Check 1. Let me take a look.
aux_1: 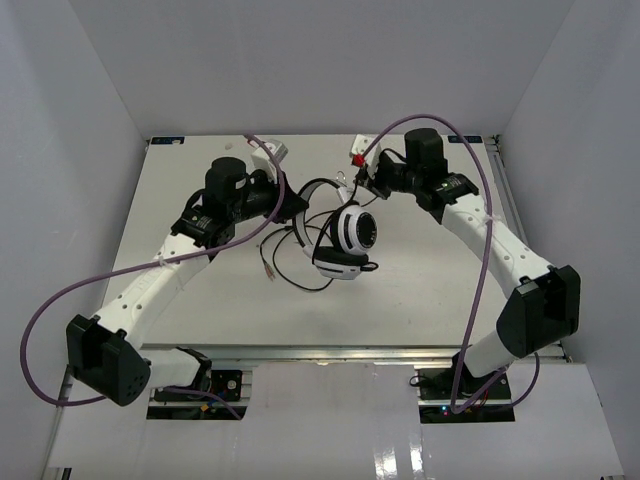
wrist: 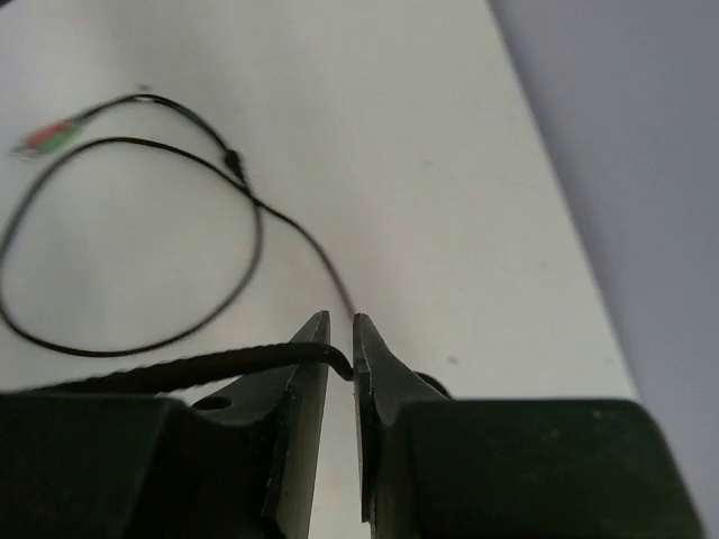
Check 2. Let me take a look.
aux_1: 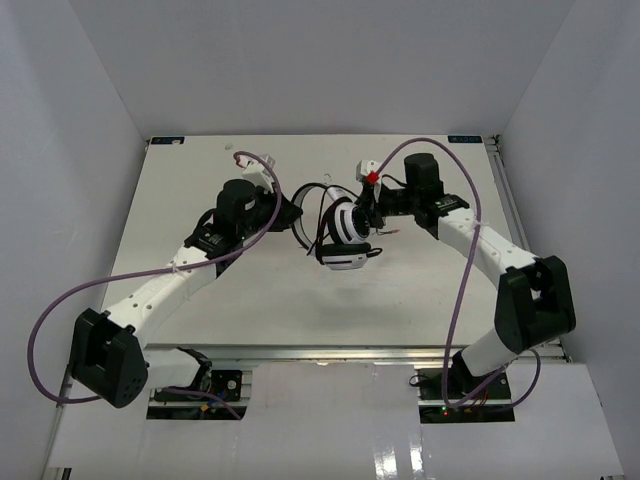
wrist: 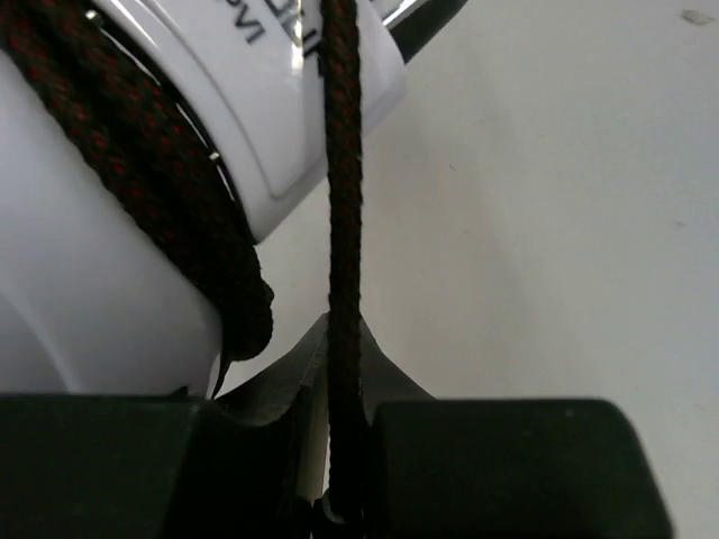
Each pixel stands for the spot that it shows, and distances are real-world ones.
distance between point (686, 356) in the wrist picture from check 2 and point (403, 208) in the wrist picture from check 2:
24.7 cm
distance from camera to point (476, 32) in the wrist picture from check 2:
46.3 cm
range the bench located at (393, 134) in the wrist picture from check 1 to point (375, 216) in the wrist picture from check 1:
9.5 cm
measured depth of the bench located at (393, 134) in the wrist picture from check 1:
46.1 cm
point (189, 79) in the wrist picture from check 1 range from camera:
39.7 cm
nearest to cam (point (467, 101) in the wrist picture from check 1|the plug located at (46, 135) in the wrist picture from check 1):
the plug located at (46, 135) in the wrist picture from check 1
